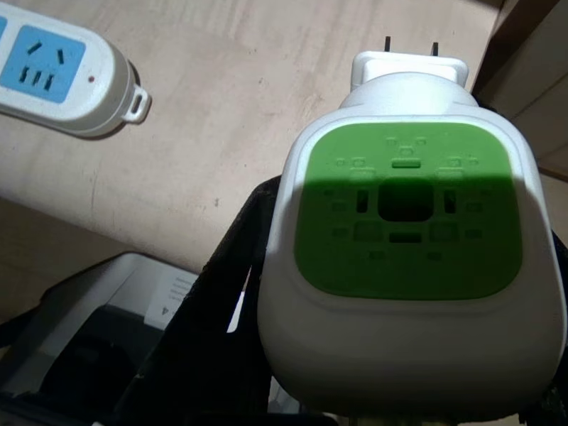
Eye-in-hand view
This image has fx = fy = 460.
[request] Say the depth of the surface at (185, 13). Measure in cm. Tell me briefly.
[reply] The camera sees the surface at (185, 13) at a depth of 27.9cm.
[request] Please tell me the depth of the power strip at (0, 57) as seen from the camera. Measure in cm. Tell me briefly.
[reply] Looking through the camera, the power strip at (0, 57) is about 26.1cm away.
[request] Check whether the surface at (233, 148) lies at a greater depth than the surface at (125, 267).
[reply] No.
